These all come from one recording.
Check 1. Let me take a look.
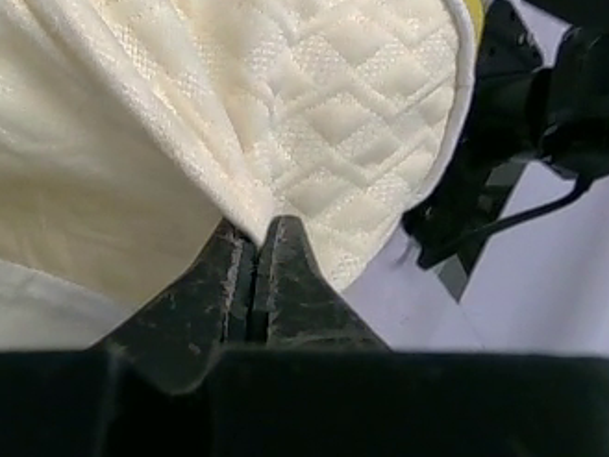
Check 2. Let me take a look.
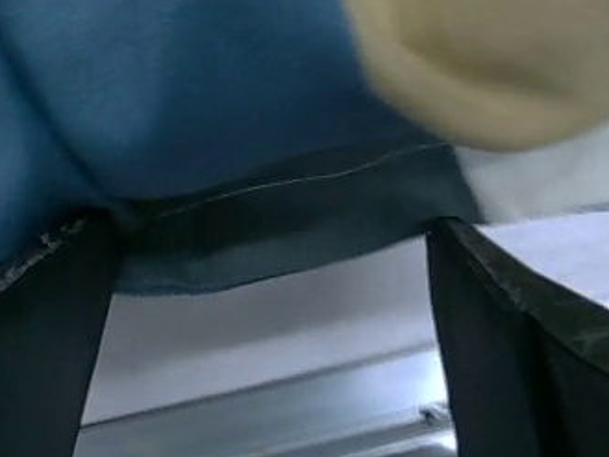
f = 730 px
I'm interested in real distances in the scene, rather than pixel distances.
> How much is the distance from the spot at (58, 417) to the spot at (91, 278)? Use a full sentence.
Taking depth into account, the spot at (58, 417) and the spot at (91, 278) are 2.6 cm apart.
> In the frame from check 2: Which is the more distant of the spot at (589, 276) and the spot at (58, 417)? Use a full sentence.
Of the spot at (589, 276) and the spot at (58, 417), the one with the larger depth is the spot at (589, 276).
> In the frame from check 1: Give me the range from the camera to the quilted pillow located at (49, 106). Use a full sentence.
Looking through the camera, the quilted pillow located at (49, 106) is about 16.3 cm away.
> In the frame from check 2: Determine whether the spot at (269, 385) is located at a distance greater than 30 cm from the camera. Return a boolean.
false
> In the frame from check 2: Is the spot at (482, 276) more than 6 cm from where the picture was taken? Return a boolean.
true
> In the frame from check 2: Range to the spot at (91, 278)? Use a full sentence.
The spot at (91, 278) appears at a camera distance of 13.5 cm.
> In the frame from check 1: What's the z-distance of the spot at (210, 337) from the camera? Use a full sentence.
The camera is separated from the spot at (210, 337) by 8.6 cm.
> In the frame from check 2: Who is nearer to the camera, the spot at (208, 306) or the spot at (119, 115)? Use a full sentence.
Looking at the spot at (208, 306) and the spot at (119, 115), the camera sits closer to the spot at (119, 115).
